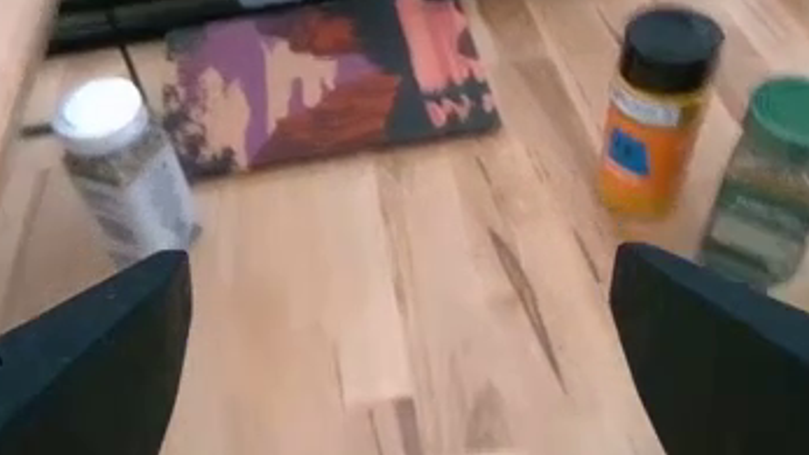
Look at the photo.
[request] Is the green jar at 807,117 less than 70 cm from where the fingers end? Write 1 for yes and 0 for no.
[reply] 1
[request] does the orange bottle at 672,38 fall within 20 cm of gripper tips
Write 1 for yes and 0 for no.
[reply] 0
